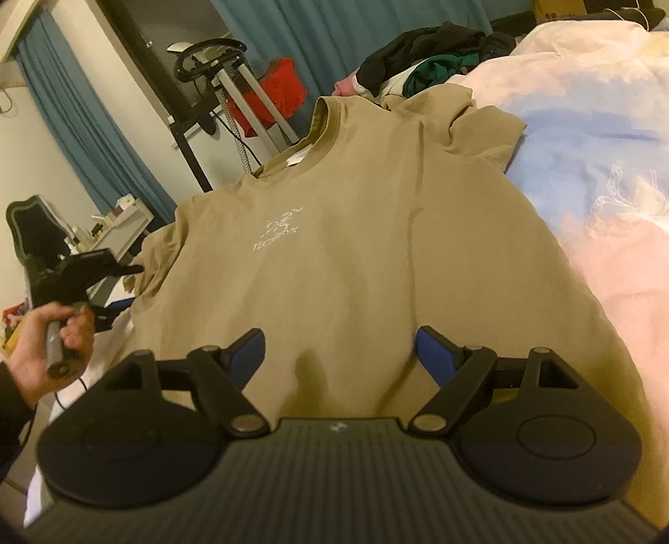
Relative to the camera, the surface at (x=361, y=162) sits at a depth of thirty-three centimetres.
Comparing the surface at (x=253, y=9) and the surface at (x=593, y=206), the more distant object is the surface at (x=253, y=9).
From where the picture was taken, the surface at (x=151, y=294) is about thirty-eight centimetres away.
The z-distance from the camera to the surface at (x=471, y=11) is one hundred one centimetres.
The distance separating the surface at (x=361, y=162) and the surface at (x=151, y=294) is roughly thirty-three centimetres.
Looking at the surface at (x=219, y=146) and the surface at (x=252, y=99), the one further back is the surface at (x=219, y=146).
